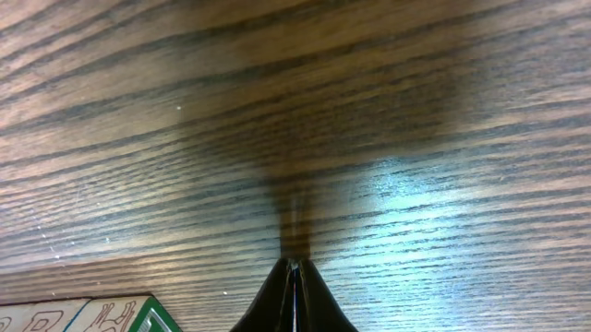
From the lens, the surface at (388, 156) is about 0.07 meters away.
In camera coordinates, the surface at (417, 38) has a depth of 0.06 meters.
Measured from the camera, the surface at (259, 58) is 0.07 meters away.
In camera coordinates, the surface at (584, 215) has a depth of 0.08 meters.
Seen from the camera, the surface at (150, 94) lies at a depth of 0.07 meters.
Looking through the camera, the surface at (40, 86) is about 0.08 meters away.
